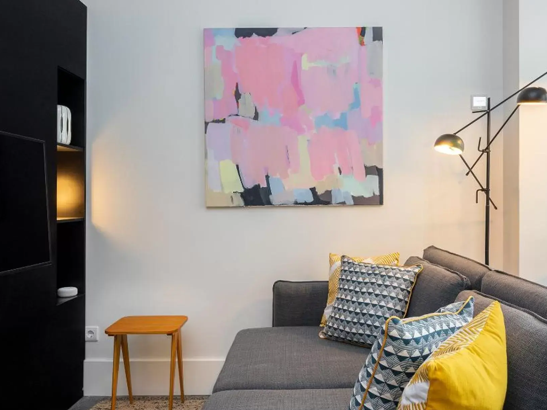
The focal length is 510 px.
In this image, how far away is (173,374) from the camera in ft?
8.84

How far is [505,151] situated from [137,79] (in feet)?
7.60

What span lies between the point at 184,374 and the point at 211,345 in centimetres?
24

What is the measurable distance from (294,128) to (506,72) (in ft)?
4.37

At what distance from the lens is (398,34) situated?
3210 mm

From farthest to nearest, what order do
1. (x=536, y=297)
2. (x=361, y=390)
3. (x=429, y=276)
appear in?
(x=429, y=276) > (x=536, y=297) > (x=361, y=390)

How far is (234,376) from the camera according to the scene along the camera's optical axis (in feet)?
6.91

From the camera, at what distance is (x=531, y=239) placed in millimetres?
3054

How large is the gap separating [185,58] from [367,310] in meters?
1.85

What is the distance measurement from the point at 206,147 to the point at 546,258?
2.09 m

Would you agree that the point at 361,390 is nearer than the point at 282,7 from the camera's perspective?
Yes

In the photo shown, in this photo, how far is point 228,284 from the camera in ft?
10.5

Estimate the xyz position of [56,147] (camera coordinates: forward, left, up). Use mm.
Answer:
(2775, 1201, 318)

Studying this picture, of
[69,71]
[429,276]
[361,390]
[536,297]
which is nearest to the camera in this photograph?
[361,390]

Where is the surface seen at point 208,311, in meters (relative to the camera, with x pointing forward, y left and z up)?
(3.20, 0.41, -0.66)

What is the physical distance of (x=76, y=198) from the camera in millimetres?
3102

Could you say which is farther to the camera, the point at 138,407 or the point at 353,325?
the point at 138,407

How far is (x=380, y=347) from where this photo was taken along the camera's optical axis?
1.31 m

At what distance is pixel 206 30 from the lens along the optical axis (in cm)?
312

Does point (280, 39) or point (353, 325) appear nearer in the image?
point (353, 325)

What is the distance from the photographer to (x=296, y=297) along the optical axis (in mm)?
2879

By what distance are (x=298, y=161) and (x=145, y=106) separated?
1.01 meters

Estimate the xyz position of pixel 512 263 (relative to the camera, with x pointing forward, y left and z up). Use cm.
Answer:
(315, -141, -34)
